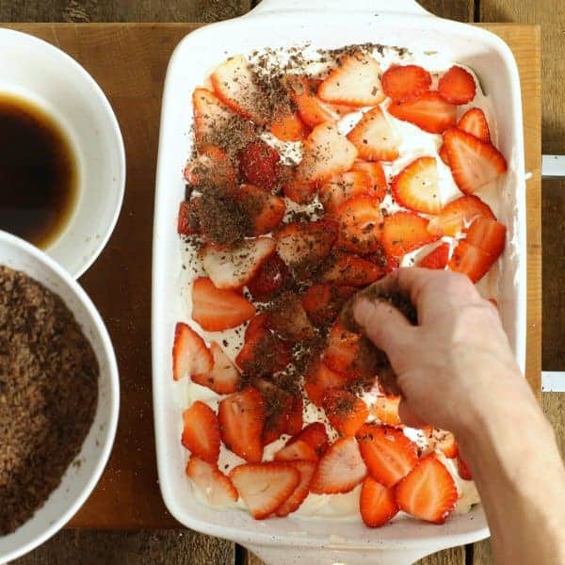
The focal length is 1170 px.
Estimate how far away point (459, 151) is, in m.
0.725
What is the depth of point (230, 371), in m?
0.720
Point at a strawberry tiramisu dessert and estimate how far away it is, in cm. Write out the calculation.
Position in the image: (297, 264)
Edges: (289, 512), (357, 45)
Apparent size = sqrt((357 - 289)^2 + (512 - 45)^2) = 472 px
True size: about 29.0 cm
Distance from the camera = focal length * true size / apparent size = 1170 * 29.0 / 472 = 71.9 cm
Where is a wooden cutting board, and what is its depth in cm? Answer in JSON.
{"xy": [132, 235], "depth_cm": 75.1}
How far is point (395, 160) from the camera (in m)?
0.733
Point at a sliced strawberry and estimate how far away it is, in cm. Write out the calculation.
Position in the image: (243, 423)
Edges: (240, 392), (247, 460)
Apparent size = sqrt((247 - 240)^2 + (460 - 392)^2) = 68 px
True size: about 4.2 cm
Distance from the camera = focal length * true size / apparent size = 1170 * 4.2 / 68 = 72.3 cm
